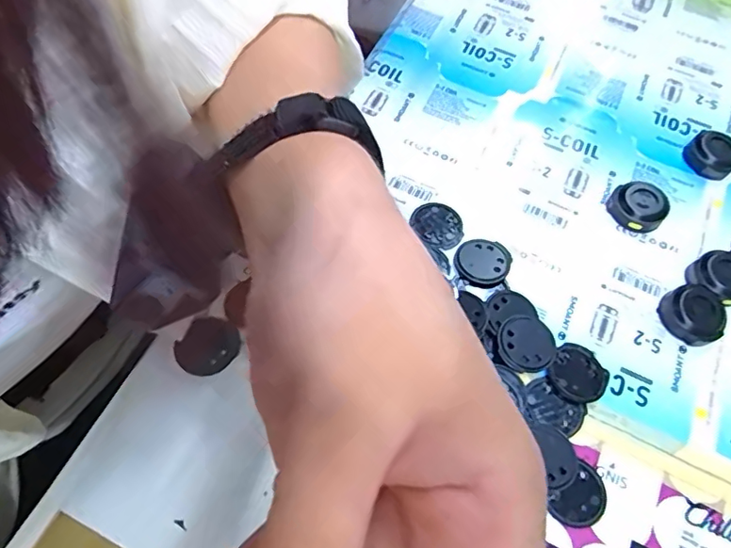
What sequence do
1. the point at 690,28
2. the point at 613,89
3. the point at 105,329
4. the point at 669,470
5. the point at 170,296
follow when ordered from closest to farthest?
the point at 170,296 < the point at 669,470 < the point at 105,329 < the point at 613,89 < the point at 690,28

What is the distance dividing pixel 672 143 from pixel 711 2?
0.169m

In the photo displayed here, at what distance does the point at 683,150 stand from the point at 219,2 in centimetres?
29.6

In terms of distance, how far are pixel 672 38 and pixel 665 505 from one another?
0.334 m

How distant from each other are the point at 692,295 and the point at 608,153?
0.350ft

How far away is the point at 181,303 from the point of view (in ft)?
0.565

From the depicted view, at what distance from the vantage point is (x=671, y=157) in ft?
1.131

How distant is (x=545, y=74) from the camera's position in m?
0.374

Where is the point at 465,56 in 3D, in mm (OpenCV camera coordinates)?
(71, -154, 379)

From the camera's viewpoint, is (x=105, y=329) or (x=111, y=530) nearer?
(x=111, y=530)

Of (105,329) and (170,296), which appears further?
(105,329)

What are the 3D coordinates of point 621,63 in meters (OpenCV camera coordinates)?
(0.184, -0.152, 0.389)

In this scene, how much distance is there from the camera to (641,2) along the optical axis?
420mm

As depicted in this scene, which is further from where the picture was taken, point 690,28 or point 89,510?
point 690,28

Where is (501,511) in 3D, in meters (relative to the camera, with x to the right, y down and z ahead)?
(0.024, 0.042, 0.094)

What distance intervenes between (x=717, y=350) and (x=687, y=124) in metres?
0.161

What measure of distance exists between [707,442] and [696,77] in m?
0.257

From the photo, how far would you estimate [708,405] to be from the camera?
271 millimetres

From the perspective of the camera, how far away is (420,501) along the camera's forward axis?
0.102m

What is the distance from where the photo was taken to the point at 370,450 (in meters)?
0.091

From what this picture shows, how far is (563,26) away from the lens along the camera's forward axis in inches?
15.73

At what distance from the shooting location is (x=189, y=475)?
23.5 centimetres

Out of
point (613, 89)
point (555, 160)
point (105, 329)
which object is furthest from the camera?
point (613, 89)
